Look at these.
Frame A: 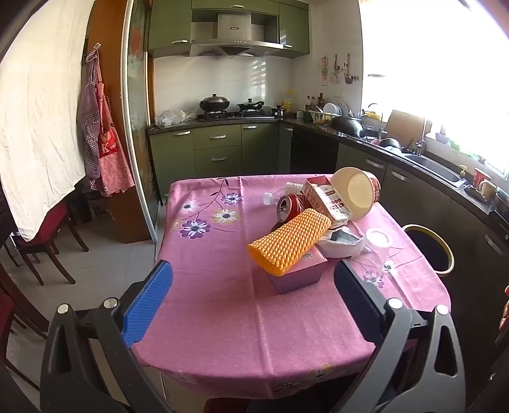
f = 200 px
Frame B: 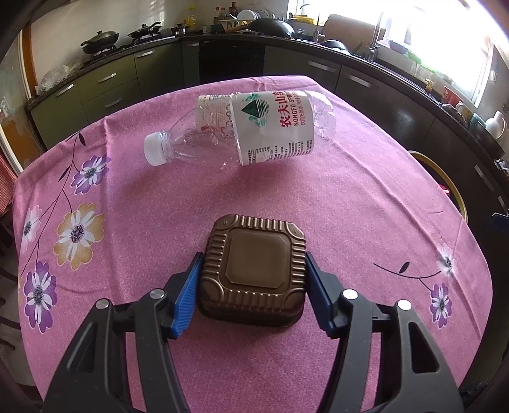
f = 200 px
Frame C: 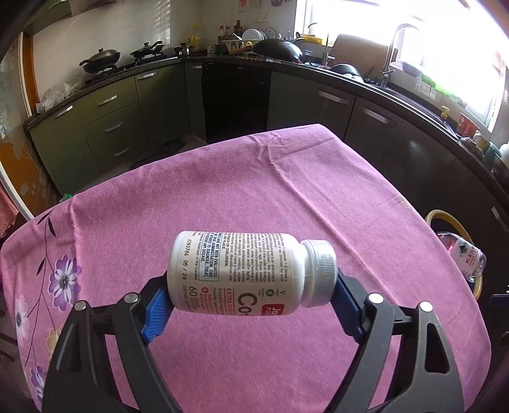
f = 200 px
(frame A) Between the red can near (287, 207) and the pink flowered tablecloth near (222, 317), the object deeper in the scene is the red can.
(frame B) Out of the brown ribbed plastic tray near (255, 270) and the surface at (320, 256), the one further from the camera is the surface at (320, 256).
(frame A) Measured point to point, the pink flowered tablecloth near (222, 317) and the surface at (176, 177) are 67.9 in apart.
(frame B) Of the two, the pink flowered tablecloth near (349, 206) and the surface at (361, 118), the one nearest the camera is the pink flowered tablecloth near (349, 206).
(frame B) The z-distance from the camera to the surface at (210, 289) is 3.7 in.
